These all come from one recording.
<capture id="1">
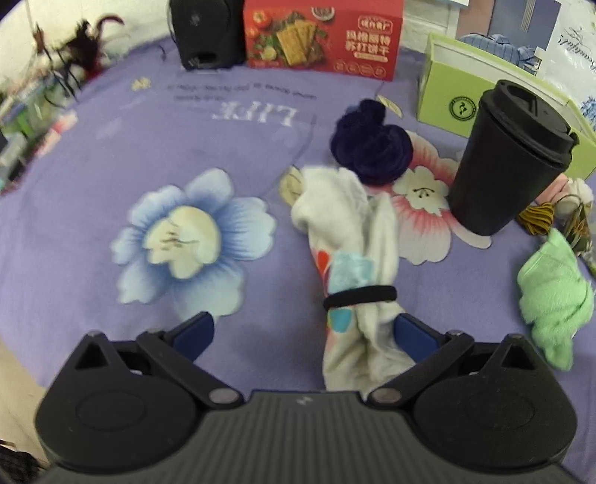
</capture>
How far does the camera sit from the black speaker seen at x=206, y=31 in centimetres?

31.7

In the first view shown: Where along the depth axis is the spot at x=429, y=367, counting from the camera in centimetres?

7.1

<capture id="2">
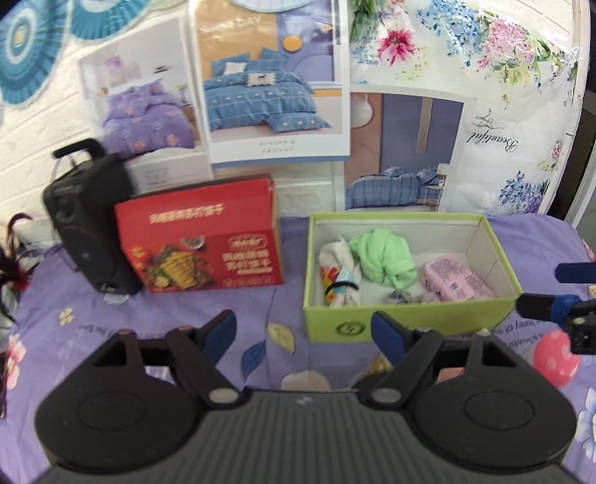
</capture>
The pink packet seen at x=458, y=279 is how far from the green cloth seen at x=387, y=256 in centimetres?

11.2

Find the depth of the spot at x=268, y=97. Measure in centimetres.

33.3

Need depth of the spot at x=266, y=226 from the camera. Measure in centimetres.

34.2

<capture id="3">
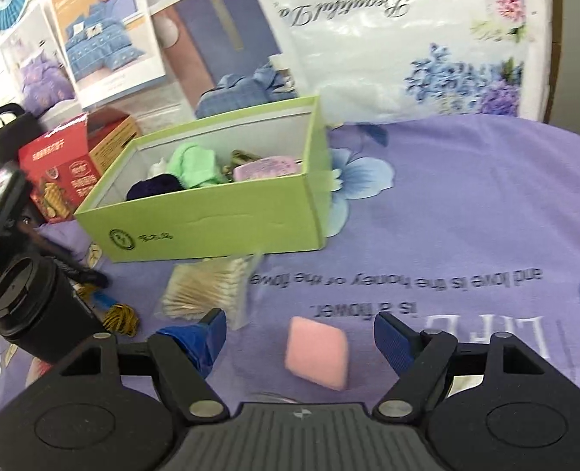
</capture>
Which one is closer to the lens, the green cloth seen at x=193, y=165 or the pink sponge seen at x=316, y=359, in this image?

pink sponge

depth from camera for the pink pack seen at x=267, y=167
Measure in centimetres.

36.2

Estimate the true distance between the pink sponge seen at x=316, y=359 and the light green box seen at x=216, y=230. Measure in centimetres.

15.5

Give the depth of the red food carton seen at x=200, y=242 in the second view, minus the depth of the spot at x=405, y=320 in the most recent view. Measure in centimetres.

11.9

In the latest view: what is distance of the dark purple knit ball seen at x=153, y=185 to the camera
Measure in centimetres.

31.6

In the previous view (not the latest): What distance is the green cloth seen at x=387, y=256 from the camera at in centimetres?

37.8

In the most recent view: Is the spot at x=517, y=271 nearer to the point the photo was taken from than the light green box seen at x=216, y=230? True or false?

true

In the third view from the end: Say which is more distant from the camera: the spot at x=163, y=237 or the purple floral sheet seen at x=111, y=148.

purple floral sheet seen at x=111, y=148

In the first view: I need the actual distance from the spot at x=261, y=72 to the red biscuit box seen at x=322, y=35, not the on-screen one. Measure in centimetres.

10.9

